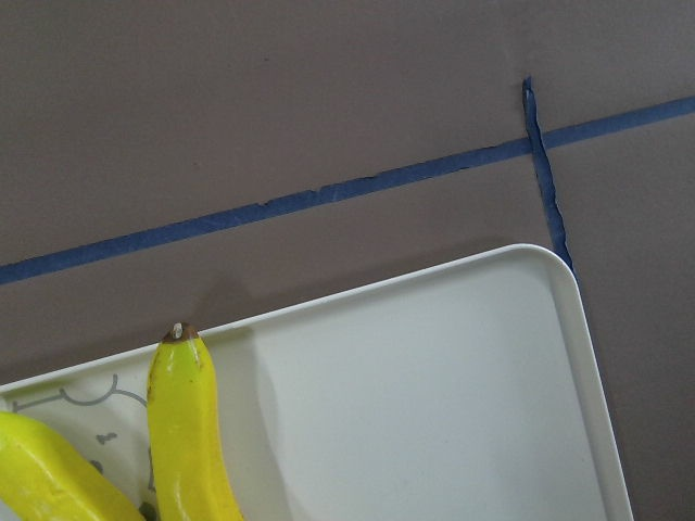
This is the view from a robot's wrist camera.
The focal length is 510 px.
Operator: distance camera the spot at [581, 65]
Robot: approximately 11.9 inches
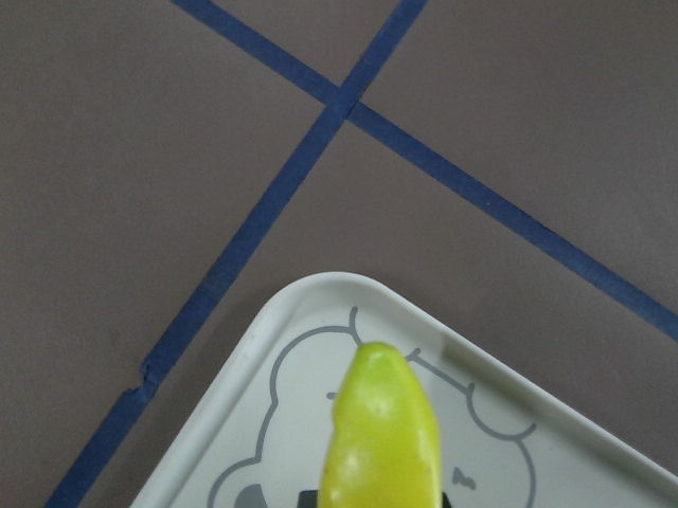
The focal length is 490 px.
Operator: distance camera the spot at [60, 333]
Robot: approximately 7.1 inches
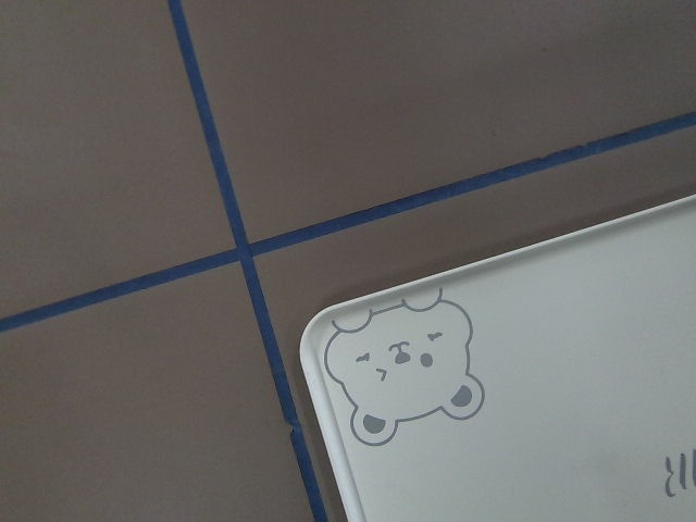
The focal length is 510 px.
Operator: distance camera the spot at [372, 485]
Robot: approximately 14.9 inches
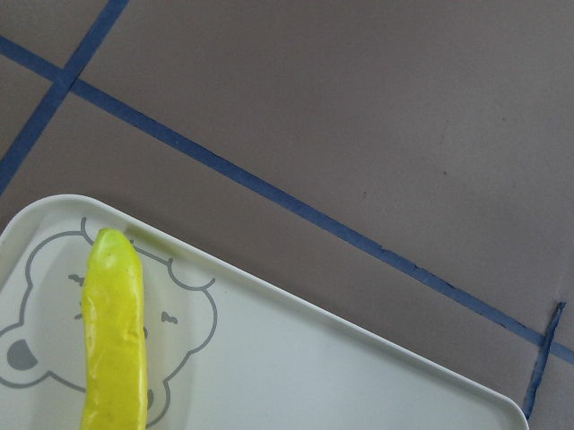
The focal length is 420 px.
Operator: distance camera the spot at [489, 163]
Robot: approximately 13.3 inches
